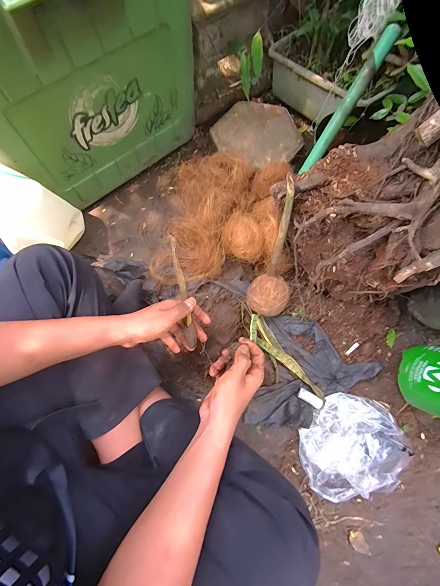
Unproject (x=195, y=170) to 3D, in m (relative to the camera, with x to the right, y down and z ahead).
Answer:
(-0.054, -0.271, 0.646)

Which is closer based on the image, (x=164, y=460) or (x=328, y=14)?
(x=164, y=460)

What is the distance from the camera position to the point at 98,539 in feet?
1.240

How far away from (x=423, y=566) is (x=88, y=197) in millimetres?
1016

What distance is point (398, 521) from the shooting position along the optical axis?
0.567m

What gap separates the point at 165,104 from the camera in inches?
24.24

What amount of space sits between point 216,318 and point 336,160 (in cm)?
35.9

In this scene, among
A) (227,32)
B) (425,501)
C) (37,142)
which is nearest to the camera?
(37,142)

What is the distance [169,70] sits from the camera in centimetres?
56.1

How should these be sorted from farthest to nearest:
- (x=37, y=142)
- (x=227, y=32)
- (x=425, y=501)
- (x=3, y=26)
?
(x=227, y=32)
(x=425, y=501)
(x=37, y=142)
(x=3, y=26)

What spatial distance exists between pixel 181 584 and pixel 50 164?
660 mm

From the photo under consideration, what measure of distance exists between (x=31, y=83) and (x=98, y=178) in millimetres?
224

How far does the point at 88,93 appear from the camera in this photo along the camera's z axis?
49.3 cm

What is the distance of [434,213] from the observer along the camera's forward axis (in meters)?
0.358

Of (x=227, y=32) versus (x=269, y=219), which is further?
(x=227, y=32)

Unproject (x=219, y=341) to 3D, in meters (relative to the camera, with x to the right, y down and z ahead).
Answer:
(-0.001, 0.090, 0.543)

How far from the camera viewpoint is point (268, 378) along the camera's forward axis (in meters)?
0.591

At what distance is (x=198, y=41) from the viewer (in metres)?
0.689

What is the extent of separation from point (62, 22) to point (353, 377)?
0.766 m

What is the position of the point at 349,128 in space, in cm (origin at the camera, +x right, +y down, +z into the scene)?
(29.5, -37.4, 66.0)

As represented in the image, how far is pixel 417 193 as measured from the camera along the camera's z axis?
0.360 m

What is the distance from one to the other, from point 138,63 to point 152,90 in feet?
0.208

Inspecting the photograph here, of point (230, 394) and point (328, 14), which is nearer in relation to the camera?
point (230, 394)
